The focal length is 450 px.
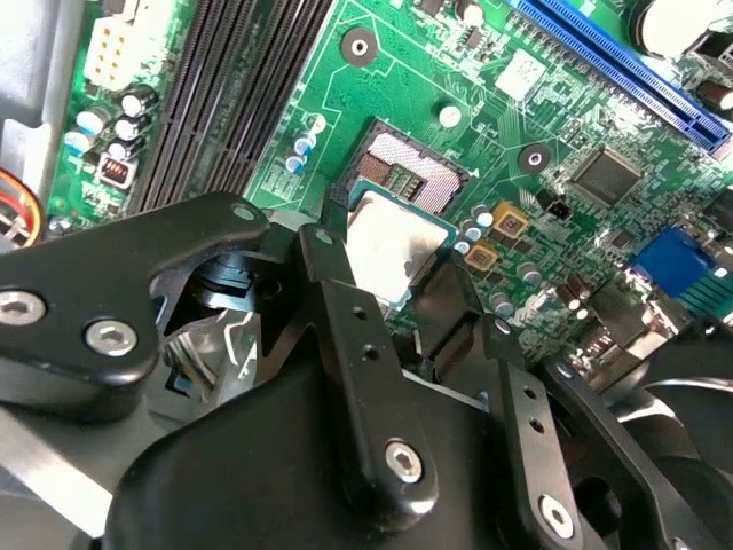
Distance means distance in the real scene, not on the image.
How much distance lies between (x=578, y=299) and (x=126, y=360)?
0.178 m

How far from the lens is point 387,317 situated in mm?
207

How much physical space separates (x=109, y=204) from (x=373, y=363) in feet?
0.494

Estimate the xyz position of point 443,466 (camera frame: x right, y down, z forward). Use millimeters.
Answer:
(13, 32, 75)

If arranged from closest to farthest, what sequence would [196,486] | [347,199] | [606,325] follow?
[196,486], [347,199], [606,325]

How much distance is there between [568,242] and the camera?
188mm

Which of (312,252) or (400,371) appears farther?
(312,252)

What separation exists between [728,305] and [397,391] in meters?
0.160

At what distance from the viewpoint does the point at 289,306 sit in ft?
0.360

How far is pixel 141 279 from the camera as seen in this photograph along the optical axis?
0.243 ft

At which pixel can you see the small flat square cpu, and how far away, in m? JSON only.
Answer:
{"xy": [395, 238], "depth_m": 0.146}

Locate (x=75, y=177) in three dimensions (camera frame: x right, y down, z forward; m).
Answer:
(-0.112, -0.037, 0.173)

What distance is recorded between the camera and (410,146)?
16.4 centimetres

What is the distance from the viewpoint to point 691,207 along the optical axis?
178 mm

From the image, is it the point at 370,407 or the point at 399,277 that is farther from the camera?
the point at 399,277

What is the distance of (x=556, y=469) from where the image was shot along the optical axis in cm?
7.9

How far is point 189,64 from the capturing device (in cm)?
14.5

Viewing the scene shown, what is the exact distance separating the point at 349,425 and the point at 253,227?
55 millimetres
